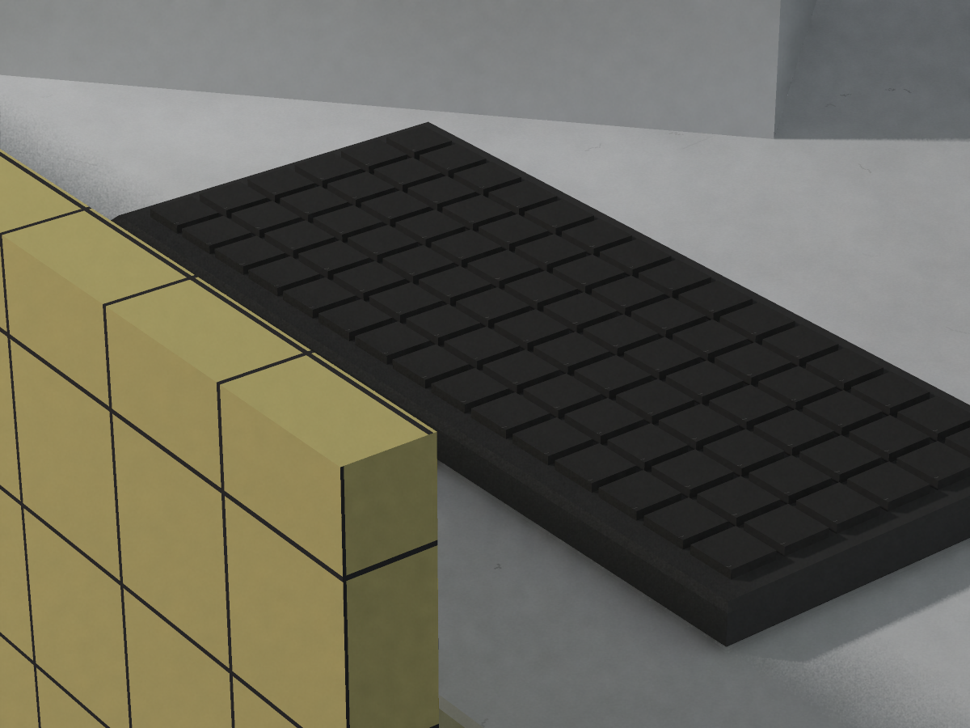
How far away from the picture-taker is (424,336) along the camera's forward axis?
922 millimetres

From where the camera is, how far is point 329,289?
3.100ft

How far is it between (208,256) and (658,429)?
180mm

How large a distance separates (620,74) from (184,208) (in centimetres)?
18.1

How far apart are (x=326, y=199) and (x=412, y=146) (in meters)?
0.05

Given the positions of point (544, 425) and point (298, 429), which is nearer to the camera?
point (298, 429)

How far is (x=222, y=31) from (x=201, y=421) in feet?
1.93

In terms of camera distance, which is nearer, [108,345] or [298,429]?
[298,429]

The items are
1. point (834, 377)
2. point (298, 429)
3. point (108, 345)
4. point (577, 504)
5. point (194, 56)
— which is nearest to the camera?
point (298, 429)

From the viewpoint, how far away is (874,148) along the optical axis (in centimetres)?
108.3

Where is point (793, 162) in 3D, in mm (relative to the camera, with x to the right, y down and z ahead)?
(108, -70, 1072)

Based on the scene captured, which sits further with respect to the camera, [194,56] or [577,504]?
[194,56]

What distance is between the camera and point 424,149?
104.0 cm

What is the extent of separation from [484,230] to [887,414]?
16.5 cm

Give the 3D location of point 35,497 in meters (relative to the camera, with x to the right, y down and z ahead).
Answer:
(-0.089, 0.026, 0.611)

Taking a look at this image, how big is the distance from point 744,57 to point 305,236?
0.19 m

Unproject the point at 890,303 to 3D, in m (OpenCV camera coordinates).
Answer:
(0.129, -0.019, 0.975)

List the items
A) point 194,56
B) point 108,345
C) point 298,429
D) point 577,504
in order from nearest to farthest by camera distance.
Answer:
point 298,429, point 108,345, point 577,504, point 194,56

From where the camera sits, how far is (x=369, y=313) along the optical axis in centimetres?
93.1

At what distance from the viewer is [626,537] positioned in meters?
0.82

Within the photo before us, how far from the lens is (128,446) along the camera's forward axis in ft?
1.87

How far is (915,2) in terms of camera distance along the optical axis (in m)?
1.21

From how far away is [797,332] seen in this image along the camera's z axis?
92.0 cm
